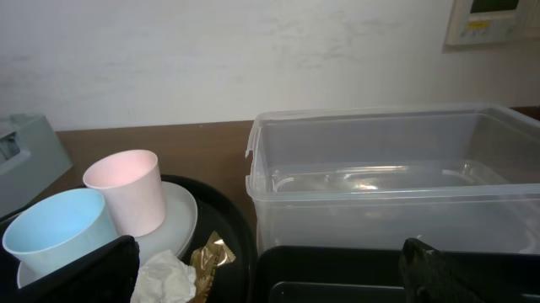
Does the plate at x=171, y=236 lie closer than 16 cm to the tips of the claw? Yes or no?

no

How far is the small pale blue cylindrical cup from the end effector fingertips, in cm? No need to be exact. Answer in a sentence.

Measured at the fingertips, my distance to the small pale blue cylindrical cup is 27 cm.

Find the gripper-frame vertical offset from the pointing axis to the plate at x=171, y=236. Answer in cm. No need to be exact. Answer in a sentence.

The up/down move of the end effector in its own frame that lines it up with the plate at x=171, y=236 is 15 cm down.

